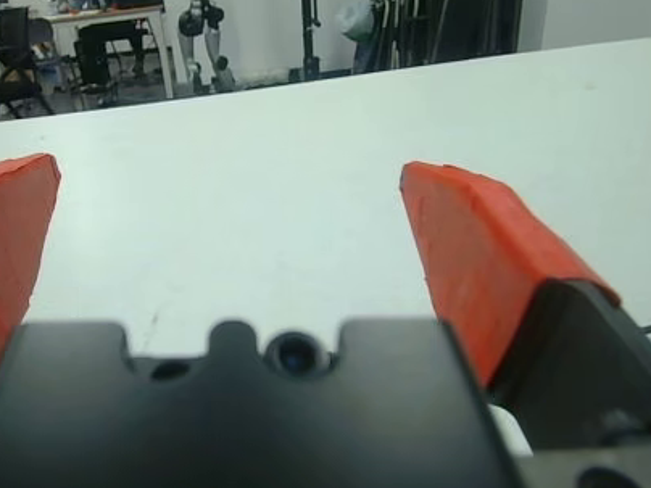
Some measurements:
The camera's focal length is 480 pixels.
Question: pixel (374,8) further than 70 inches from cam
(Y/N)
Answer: Y

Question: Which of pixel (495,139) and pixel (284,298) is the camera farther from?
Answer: Pixel (495,139)

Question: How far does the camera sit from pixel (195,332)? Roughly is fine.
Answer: ~9 inches

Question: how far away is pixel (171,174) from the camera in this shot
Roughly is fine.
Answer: ~16 inches

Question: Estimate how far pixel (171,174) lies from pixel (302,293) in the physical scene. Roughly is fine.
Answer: ~8 inches

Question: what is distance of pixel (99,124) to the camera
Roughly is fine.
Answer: ~22 inches

